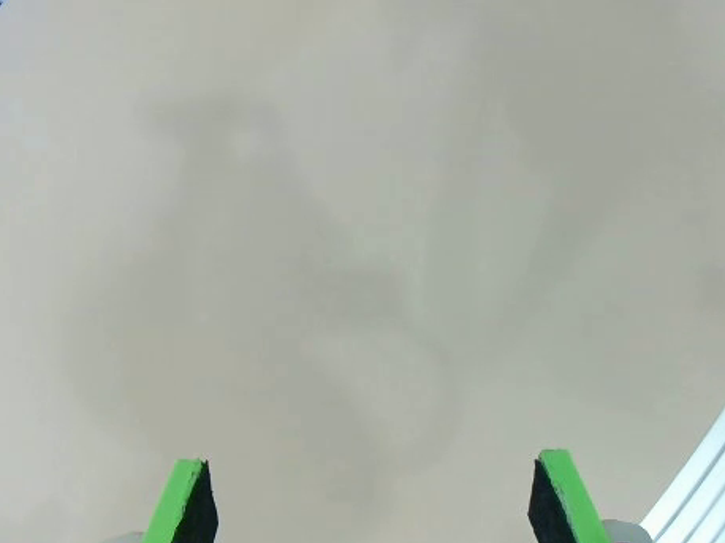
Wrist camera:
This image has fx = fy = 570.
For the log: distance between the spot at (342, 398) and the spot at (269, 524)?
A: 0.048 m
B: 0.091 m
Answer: B
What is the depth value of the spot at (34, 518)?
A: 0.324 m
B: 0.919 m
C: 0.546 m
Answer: A
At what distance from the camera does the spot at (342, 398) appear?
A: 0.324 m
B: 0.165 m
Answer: A
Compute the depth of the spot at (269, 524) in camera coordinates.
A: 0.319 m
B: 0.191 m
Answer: A
